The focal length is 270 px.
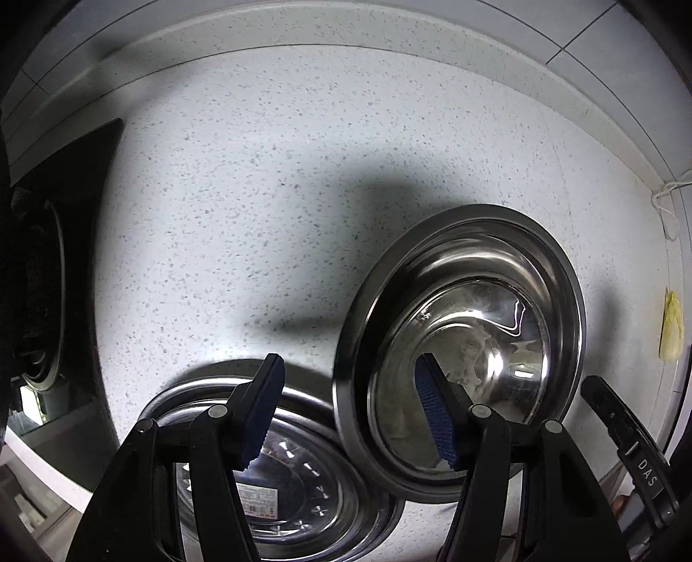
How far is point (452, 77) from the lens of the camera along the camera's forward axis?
0.177m

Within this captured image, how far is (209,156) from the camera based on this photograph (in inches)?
6.17

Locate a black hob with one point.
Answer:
(56, 281)

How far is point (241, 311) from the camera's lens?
0.159 m

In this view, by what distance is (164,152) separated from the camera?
152 millimetres

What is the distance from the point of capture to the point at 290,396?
0.145 meters

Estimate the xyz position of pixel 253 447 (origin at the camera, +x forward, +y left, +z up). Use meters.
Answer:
(0.073, 0.031, -0.051)

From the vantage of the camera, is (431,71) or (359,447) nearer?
(359,447)

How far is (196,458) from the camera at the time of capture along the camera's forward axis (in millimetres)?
52

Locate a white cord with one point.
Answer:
[666, 208]

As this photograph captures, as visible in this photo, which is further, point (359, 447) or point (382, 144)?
point (382, 144)

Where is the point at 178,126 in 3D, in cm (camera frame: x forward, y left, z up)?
(15.3, 13.7, 13.5)

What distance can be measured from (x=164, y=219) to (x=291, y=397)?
0.494ft

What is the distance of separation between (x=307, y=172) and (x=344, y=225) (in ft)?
0.148

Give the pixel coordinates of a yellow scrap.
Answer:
(671, 329)

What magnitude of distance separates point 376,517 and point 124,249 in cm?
27.2

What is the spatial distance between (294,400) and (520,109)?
339 millimetres

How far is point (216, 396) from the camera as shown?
0.138 metres

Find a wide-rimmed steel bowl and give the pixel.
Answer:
[467,329]

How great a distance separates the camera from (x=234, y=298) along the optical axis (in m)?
0.158
